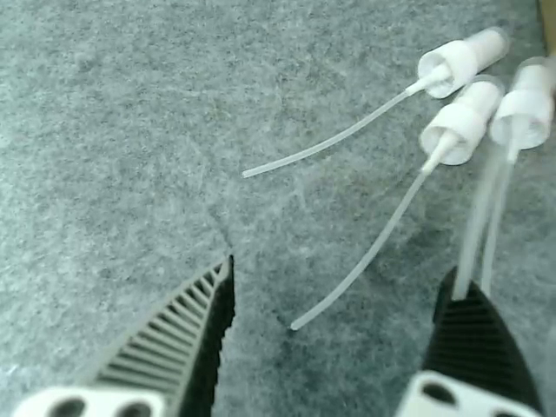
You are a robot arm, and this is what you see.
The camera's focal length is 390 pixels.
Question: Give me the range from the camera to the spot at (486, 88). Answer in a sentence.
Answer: The camera is 7.1 inches from the spot at (486, 88).

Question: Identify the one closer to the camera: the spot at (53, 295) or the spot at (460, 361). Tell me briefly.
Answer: The spot at (460, 361), by the look of it.

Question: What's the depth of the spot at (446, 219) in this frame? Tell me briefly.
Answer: About 6.8 inches.

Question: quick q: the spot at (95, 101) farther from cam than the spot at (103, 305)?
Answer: yes

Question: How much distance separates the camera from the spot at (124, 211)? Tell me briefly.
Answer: Estimated at 7.2 inches.

